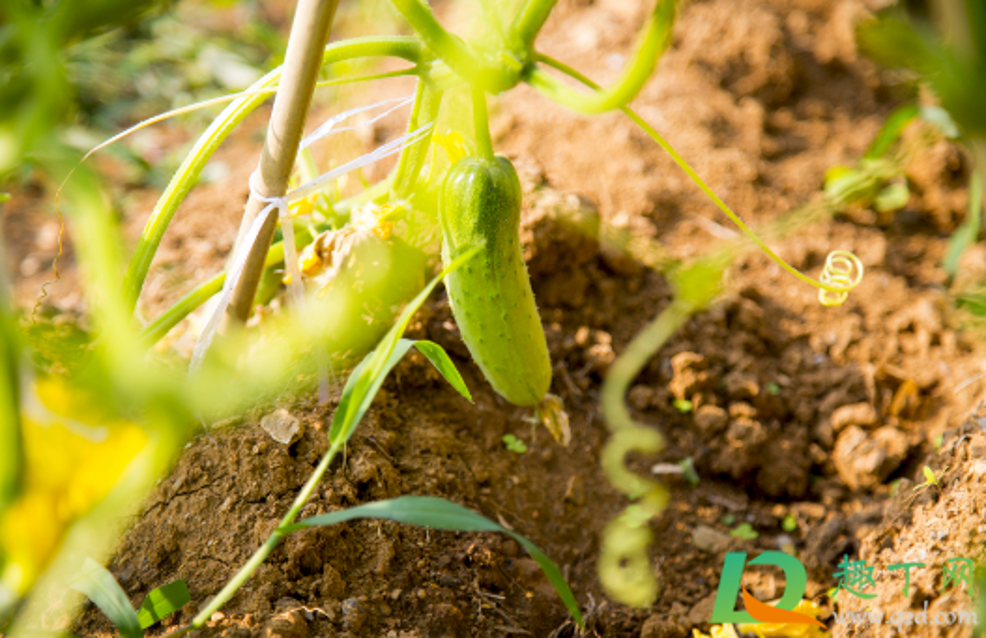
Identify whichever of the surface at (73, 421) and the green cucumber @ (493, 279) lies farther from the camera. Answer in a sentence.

That would be the green cucumber @ (493, 279).

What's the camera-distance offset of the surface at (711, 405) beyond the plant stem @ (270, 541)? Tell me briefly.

Approximately 0.271 meters.

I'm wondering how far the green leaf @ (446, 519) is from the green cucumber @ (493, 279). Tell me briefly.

Around 0.159 meters.

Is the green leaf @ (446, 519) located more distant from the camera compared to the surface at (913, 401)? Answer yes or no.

No

